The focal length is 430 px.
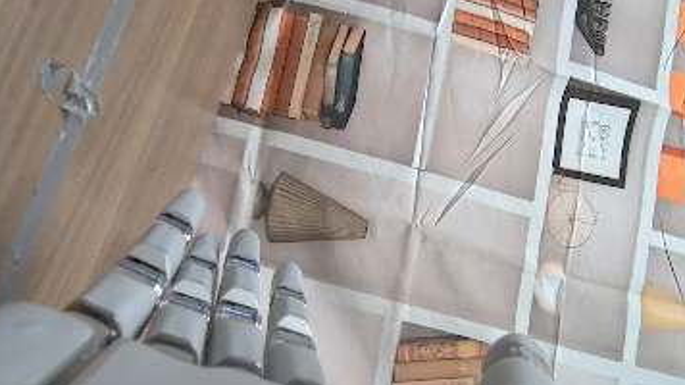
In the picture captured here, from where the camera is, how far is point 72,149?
0.222 meters

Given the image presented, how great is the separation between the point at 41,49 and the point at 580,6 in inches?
24.85

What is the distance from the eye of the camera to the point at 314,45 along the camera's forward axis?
1.798 feet

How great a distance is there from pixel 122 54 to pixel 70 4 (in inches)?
2.34

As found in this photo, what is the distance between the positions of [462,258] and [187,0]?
1.248 ft

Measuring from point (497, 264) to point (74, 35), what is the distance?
474mm

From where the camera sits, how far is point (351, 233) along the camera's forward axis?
506 mm

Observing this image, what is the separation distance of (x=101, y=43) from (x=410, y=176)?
373 mm

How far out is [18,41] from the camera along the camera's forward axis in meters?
0.169

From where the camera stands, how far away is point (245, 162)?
50.5 cm

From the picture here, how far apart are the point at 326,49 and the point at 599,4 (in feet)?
1.177

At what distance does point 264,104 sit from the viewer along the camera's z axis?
523 mm

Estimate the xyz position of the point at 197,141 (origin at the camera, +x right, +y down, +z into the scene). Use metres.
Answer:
(-0.159, -0.049, 0.461)

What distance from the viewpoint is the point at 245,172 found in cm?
50.3

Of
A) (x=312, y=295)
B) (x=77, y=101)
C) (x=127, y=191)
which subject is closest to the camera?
(x=77, y=101)

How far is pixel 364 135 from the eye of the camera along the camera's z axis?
534 millimetres

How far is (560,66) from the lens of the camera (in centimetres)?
59.9

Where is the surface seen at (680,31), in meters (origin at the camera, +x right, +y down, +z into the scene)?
(0.429, -0.183, 0.642)

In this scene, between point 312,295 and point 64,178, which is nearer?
point 64,178

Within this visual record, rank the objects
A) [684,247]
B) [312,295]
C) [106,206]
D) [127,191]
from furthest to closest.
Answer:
[684,247] > [312,295] > [127,191] > [106,206]

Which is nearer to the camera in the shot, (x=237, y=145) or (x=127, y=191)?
(x=127, y=191)

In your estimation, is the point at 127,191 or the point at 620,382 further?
the point at 620,382

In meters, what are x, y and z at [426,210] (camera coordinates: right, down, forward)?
(0.096, 0.023, 0.527)
